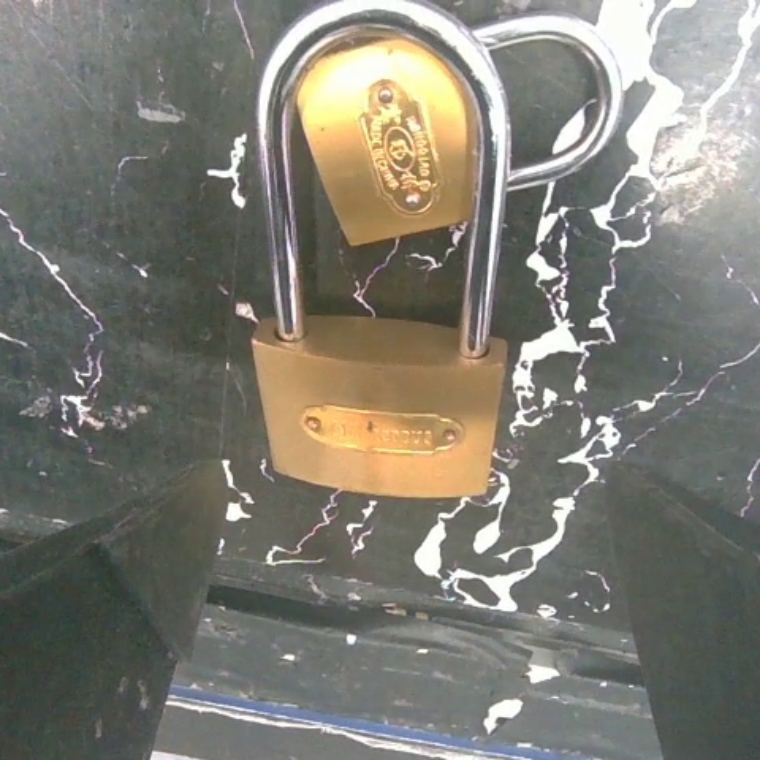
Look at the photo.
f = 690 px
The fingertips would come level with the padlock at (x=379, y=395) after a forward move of 1.7 centimetres.
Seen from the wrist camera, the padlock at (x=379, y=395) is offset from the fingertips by 0.8 centimetres left.
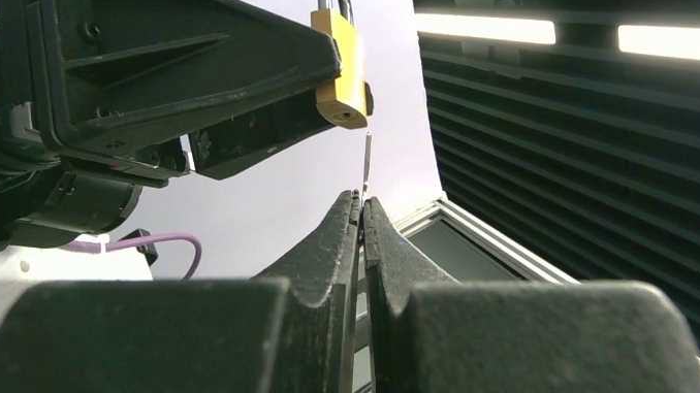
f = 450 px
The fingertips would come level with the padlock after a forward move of 1.8 centimetres.
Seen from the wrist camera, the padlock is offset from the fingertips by 0.4 centimetres left.
